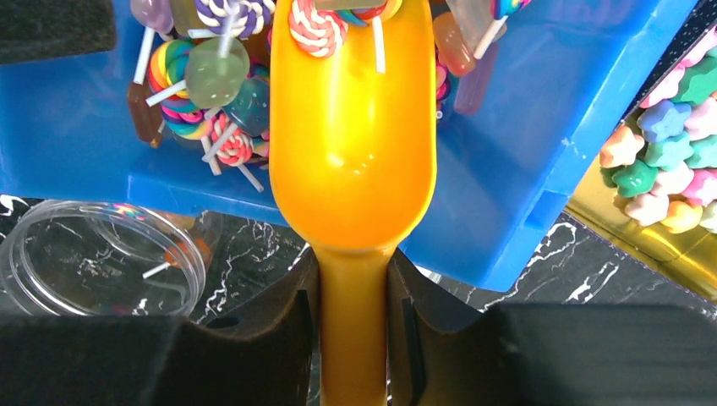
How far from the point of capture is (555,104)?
0.10m

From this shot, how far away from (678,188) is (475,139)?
170 mm

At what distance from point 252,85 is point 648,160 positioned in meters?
0.22

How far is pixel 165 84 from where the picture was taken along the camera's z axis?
137mm

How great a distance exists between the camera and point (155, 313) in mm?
263

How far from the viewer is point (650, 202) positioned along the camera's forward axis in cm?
22.6

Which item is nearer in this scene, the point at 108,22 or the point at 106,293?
the point at 108,22

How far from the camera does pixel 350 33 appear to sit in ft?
0.48

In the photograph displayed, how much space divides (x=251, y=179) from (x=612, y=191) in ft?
0.74

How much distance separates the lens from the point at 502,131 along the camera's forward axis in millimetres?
122

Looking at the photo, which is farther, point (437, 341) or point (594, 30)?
point (594, 30)

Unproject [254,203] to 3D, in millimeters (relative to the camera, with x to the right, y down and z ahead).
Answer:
(-46, -2, 160)

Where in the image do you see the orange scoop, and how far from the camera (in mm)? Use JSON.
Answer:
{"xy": [351, 161], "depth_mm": 154}

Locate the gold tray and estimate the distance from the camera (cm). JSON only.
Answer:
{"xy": [626, 241], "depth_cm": 25.0}

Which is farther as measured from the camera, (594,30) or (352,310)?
(352,310)

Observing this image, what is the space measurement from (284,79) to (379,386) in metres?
0.11

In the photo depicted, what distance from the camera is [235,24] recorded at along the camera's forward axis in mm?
130

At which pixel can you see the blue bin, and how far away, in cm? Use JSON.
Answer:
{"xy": [524, 128], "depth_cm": 11.1}

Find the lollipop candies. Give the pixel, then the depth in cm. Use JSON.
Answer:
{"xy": [211, 76], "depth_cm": 13.5}

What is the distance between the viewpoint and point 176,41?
138 millimetres

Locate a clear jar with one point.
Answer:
(93, 254)

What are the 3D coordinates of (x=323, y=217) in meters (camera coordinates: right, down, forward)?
(-0.013, 0.004, 0.133)
